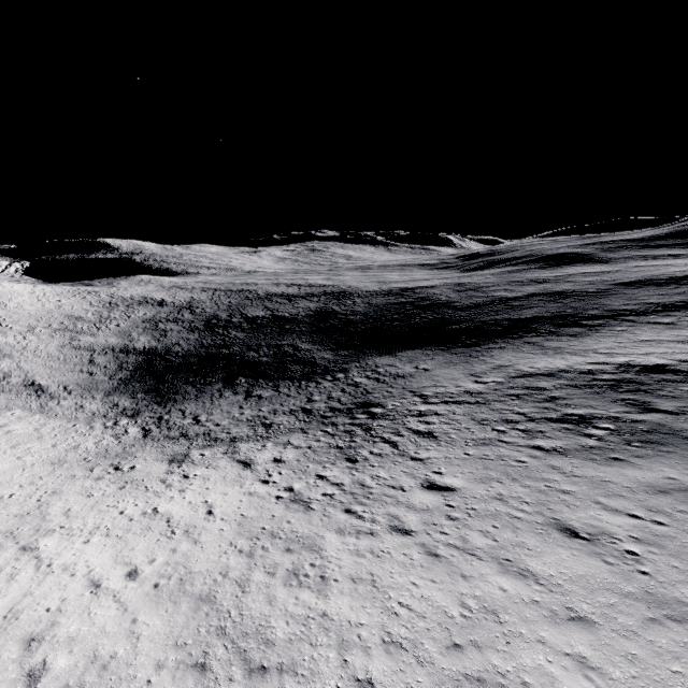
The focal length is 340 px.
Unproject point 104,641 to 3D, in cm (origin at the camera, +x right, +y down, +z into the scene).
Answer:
(-581, 722, 835)

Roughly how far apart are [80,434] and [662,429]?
4278 centimetres

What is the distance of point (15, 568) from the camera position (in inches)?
472

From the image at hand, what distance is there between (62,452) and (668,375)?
43.8 meters

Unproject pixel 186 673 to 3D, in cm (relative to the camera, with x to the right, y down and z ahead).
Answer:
(-335, 701, 732)

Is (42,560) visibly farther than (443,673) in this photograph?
Yes

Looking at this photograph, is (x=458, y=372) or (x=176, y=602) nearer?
(x=176, y=602)

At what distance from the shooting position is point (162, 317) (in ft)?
230

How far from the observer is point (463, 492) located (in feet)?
43.7

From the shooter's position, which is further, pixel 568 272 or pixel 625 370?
pixel 568 272

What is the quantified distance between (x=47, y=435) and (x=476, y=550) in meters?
37.8

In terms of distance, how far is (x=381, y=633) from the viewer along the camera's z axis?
7773 millimetres

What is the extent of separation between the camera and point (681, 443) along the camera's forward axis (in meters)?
14.0

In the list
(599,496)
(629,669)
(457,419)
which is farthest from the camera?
(457,419)

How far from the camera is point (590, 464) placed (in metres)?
13.7

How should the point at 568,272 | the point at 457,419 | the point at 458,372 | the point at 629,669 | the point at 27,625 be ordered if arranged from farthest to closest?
the point at 568,272
the point at 458,372
the point at 457,419
the point at 27,625
the point at 629,669

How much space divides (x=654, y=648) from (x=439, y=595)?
4141 mm

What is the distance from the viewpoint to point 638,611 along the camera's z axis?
24.5 feet

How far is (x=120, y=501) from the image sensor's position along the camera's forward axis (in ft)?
57.6

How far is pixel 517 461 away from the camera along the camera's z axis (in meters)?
15.0

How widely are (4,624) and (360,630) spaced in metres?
9.59

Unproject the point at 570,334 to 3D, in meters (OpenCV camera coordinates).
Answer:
(22.51, -0.91, 34.22)

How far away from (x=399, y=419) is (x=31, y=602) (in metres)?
18.8
